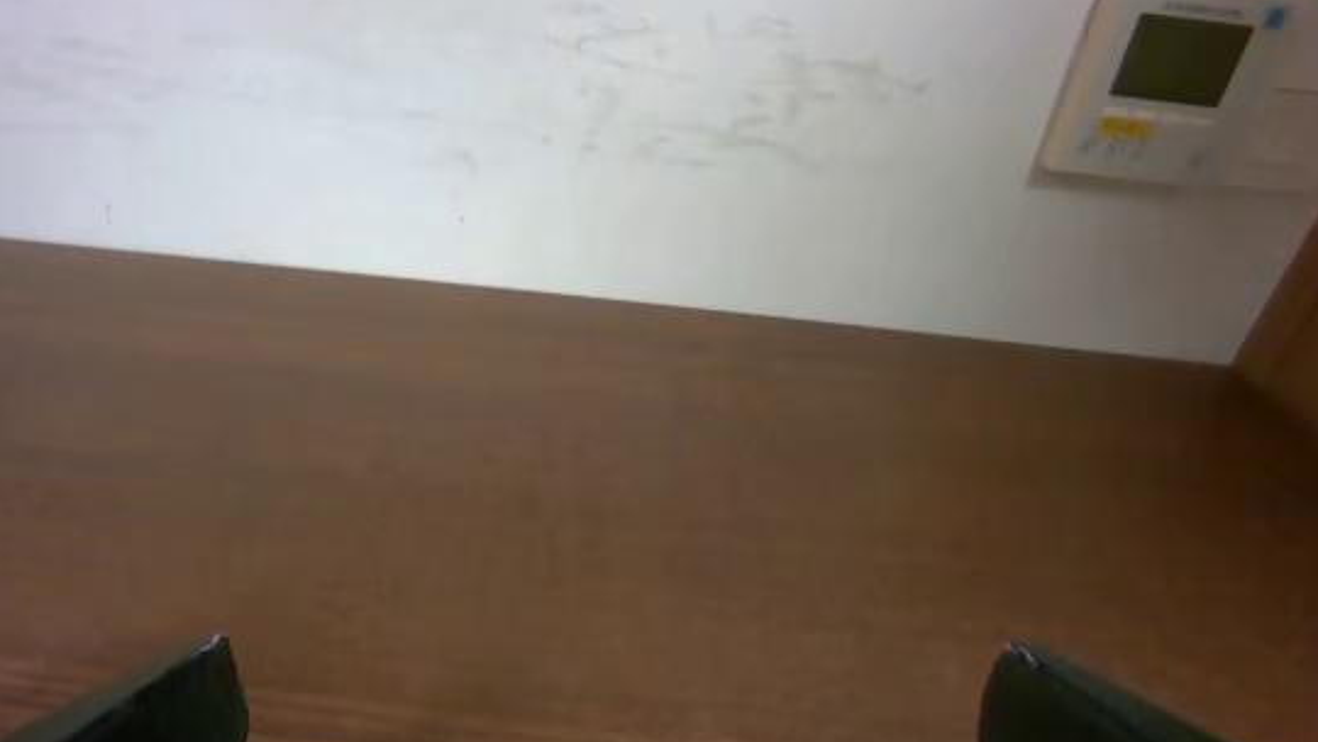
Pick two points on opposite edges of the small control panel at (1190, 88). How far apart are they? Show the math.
Physical size: about 13.9 cm
Edge pixels: (1072, 74), (1264, 98)
Size in the image = sqrt((1264 - 1072)^2 + (98 - 74)^2) = 193 px
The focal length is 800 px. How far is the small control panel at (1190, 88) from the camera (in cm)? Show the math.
Distance from the camera = focal length * physical size / size in the image = 800 * 13.9 / 193 = 57.6 cm
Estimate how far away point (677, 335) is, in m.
0.59
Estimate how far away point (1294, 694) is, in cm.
34.1
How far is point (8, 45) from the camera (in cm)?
53.6
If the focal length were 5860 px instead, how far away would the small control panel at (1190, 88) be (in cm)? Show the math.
Distance from the camera = focal length * physical size / size in the image = 5860 * 13.9 / 193 = 422.0 cm
